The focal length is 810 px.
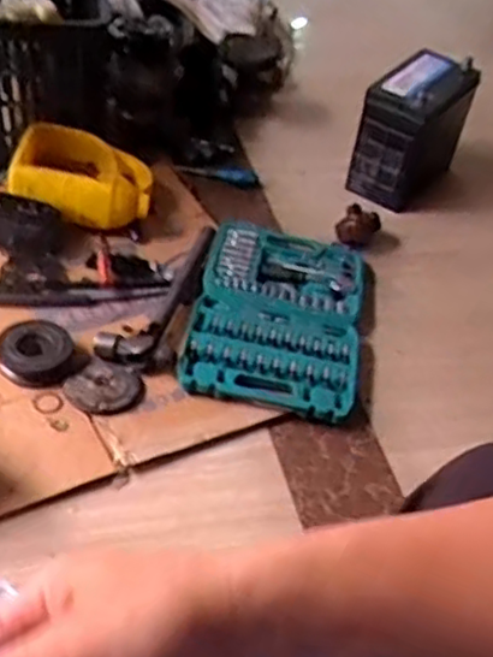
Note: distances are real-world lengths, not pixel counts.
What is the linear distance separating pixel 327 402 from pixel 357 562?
810mm

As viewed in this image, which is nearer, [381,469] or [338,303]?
[381,469]

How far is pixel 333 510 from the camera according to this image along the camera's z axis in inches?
41.71

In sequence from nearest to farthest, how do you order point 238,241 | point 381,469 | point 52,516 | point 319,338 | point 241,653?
point 241,653 → point 52,516 → point 381,469 → point 319,338 → point 238,241

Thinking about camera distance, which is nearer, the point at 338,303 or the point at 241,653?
the point at 241,653

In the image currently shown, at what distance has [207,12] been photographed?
1.76 metres

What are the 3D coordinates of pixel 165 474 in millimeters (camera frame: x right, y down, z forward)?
(-106, 192, 1051)

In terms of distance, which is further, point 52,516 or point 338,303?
point 338,303

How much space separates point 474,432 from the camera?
122.9 centimetres

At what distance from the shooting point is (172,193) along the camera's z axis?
1493 mm

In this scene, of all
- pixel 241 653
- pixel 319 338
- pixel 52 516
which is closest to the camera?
pixel 241 653

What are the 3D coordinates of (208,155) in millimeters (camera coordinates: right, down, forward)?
(-73, -327, 1589)

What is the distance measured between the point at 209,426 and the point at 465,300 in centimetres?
66.4

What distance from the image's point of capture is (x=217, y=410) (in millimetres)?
1128

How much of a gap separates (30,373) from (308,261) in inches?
20.53

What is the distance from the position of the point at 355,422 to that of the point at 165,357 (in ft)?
0.93

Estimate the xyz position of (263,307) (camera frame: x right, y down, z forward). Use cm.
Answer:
(2.7, -3.1, 127.0)

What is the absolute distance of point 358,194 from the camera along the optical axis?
5.394 feet

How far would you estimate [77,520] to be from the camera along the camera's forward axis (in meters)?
0.98

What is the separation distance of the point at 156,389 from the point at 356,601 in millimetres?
851

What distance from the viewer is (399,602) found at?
0.34m

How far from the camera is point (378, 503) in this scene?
107.9cm

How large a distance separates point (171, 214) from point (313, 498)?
0.61 m
